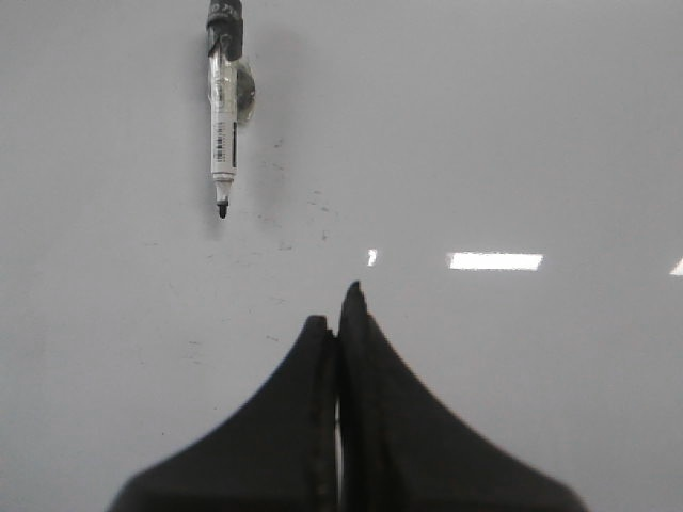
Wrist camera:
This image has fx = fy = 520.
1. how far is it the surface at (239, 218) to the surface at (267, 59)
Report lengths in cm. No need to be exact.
About 11 centimetres
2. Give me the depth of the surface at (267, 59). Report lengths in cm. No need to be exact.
About 35 centimetres
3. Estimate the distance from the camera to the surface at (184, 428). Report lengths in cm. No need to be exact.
About 32 centimetres
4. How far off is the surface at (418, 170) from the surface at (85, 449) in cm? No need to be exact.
About 26 centimetres
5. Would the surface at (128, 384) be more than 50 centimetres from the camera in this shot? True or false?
False
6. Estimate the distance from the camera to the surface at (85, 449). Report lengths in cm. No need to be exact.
About 31 centimetres
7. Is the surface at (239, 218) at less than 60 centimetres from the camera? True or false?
True
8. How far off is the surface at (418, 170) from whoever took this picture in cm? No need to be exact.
About 34 centimetres
